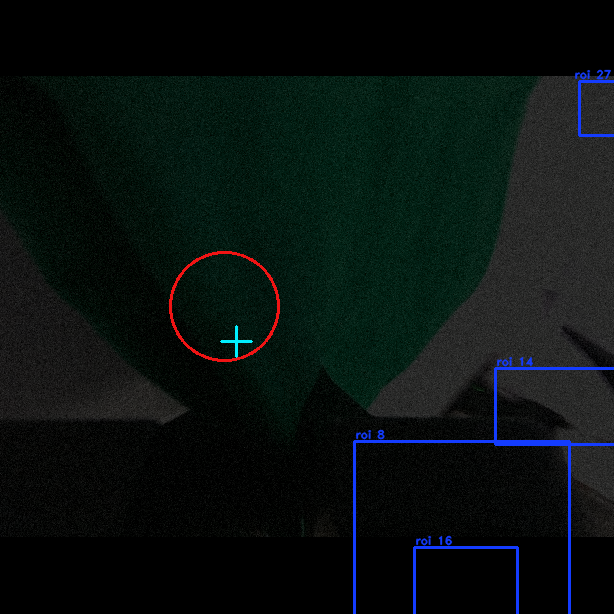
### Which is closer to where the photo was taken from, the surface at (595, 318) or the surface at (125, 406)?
the surface at (125, 406)

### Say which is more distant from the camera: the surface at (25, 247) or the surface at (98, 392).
the surface at (98, 392)

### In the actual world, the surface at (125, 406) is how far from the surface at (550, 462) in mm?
approx. 142 millimetres

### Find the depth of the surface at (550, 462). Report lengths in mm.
approx. 32 millimetres

